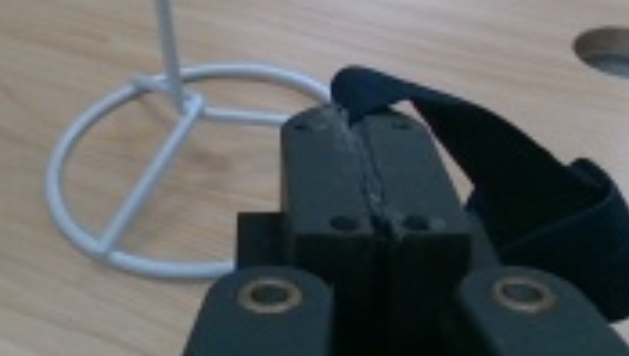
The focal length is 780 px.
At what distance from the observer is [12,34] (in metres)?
0.417

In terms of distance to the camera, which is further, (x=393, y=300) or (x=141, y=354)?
(x=141, y=354)

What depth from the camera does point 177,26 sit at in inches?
16.51

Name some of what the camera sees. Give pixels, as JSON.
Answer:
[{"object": "black bow tie", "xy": [533, 192]}]

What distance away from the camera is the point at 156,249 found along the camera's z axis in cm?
29.2

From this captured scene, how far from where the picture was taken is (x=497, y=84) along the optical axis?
1.217ft

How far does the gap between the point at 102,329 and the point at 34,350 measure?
2.3cm

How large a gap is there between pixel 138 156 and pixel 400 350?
0.268 metres

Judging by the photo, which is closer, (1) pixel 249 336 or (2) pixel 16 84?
(1) pixel 249 336

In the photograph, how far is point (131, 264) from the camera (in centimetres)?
28.1

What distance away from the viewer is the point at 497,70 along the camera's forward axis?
380 millimetres

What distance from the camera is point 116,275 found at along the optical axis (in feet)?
0.928

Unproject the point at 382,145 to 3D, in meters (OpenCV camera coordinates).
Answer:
(0.009, -0.004, 0.103)

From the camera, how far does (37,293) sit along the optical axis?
0.278 metres

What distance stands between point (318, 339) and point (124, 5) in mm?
405

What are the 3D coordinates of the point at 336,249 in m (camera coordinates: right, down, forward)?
(0.002, 0.007, 0.082)

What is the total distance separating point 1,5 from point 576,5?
327 millimetres

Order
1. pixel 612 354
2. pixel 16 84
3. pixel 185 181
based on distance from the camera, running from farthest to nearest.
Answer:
pixel 16 84
pixel 185 181
pixel 612 354
